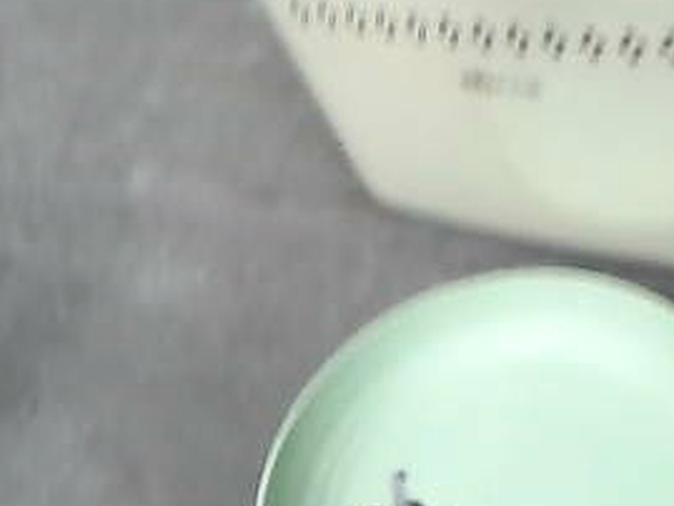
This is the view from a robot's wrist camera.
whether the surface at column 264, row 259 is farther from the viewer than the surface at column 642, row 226 yes
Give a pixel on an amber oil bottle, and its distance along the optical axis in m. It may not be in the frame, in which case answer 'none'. none
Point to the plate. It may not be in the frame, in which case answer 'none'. column 542, row 452
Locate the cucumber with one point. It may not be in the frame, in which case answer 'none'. none
